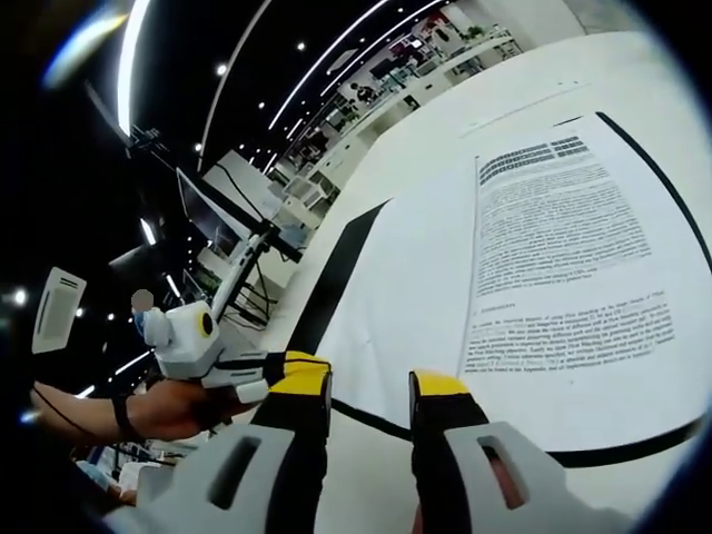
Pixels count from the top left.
[request] Which of point (346, 149) or point (441, 145) is the shorter distance from the camera?
[reply] point (441, 145)
[request] Depth estimate for point (280, 142), please. Answer in mm.
[reply] approximately 4758 millimetres
[request] How far into the scene is point (560, 219), counting from the camera? Answer in mm.
[reply] approximately 120 millimetres
[request] I'd like to know which is nearer the camera: point (265, 386) or point (272, 318).
[reply] point (265, 386)
[request] How distant is point (441, 145) from point (280, 142)? Answer in mm.
[reply] approximately 5644 millimetres
[request] Compute the depth of point (245, 211) in camera coordinates. Answer in mm.
[reply] approximately 579 millimetres
[request] Estimate the distance that separates point (272, 318) and point (346, 149). Answer in mm.
[reply] approximately 2362 millimetres
